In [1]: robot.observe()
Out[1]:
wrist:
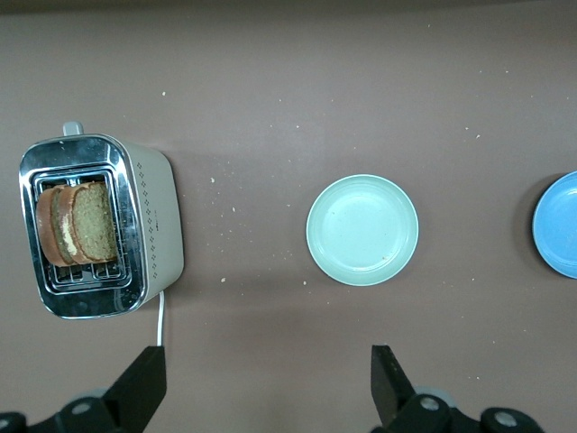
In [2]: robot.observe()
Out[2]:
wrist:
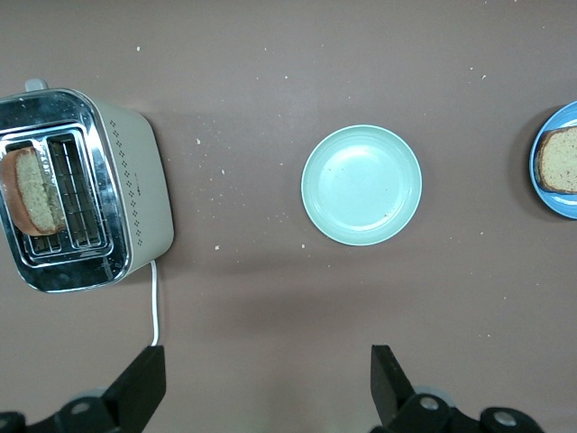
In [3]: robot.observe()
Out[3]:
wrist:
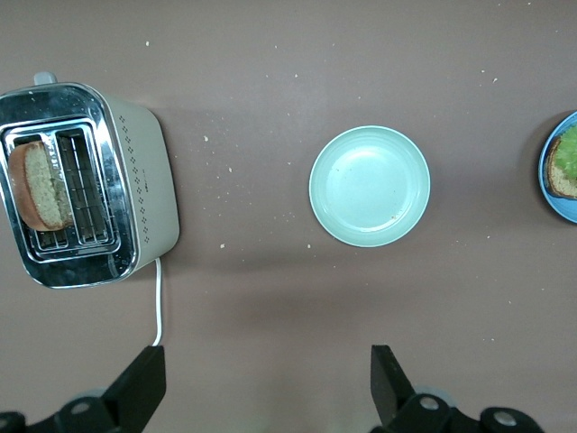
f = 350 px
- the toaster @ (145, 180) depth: 477 millimeters
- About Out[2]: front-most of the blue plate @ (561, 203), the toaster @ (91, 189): The toaster
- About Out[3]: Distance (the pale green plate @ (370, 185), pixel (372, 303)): 211 millimeters
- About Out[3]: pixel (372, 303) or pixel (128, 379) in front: Pixel (128, 379)
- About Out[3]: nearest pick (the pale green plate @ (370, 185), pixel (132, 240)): Pixel (132, 240)
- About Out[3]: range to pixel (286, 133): 583 millimeters
